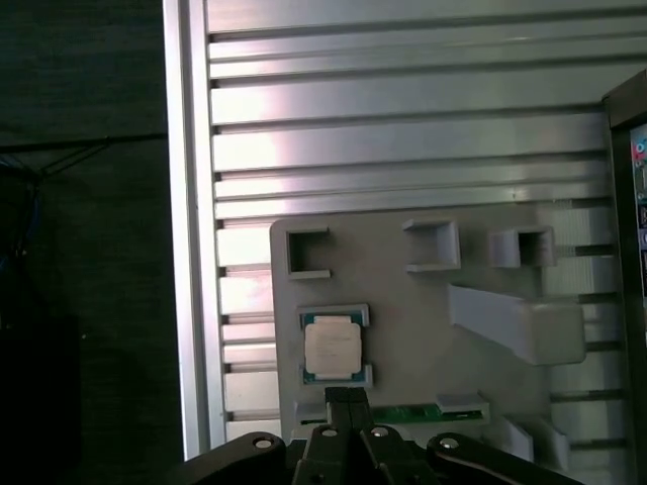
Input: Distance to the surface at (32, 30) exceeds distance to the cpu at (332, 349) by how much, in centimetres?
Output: Roughly 91.1 cm farther from the camera.
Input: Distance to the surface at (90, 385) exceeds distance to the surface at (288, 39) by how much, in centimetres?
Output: Roughly 81.6 cm farther from the camera.
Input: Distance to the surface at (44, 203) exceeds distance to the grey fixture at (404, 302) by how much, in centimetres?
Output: Roughly 86.1 cm farther from the camera.
